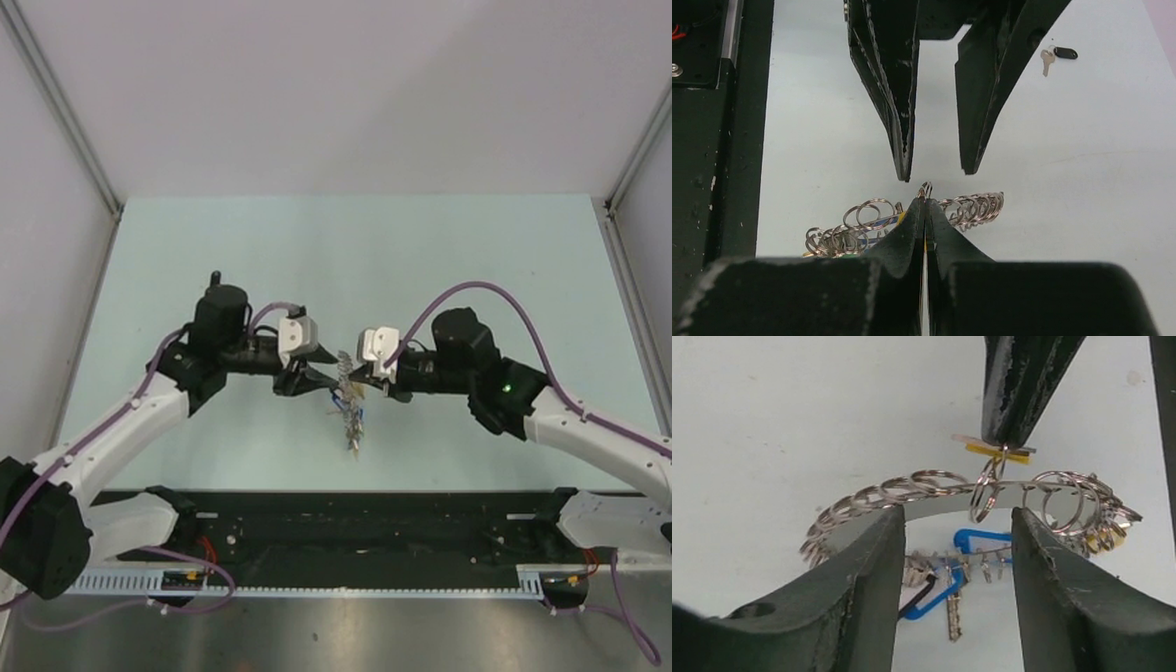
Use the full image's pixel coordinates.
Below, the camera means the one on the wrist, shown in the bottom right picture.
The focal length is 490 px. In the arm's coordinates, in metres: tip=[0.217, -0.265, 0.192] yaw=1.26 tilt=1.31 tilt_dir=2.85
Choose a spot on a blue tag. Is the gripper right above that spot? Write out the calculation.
Blue tag: at (931, 604)
Spot straight below the gripper: (985, 600)
Gap right in the picture ≈ -0.036 m
Gap up in the picture ≈ -0.002 m
Picture right, in the arm's axes = (cos(yaw), sin(yaw)) = (cos(1.26), sin(1.26)) = (0.306, 0.952)
Picture up, in the arm's axes = (-sin(yaw), cos(yaw)) = (-0.952, 0.306)
Move = gap right × picture right + gap up × picture up = -0.036 × (0.306, 0.952) + (-0.002) × (-0.952, 0.306) = (-0.009, -0.035) m
New position = tip + move = (0.217, -0.265) + (-0.009, -0.035) = (0.208, -0.300) m
Length of the move = √((-0.009)² + (-0.035)²) = 0.036 m
Lined up (within 0.02 m)? 0.036 ≥ 0.02, so no
